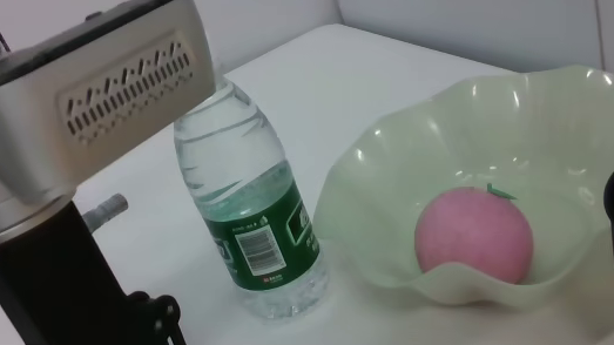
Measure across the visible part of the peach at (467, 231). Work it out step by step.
Physical span ≈ 6.2 cm
Edges: (415, 225), (533, 240)
Span in pixels = sqrt((533 - 415)^2 + (240 - 225)^2) = 119 px
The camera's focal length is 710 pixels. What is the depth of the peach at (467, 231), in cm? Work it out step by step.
Depth = focal length * physical span / span in pixels = 710 * 6.2 / 119 = 37.0 cm
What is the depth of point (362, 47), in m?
0.78
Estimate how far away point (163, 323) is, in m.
0.35
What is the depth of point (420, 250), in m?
0.39
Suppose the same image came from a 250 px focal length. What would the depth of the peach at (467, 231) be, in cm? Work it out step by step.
Depth = focal length * physical span / span in pixels = 250 * 6.2 / 119 = 13.0 cm
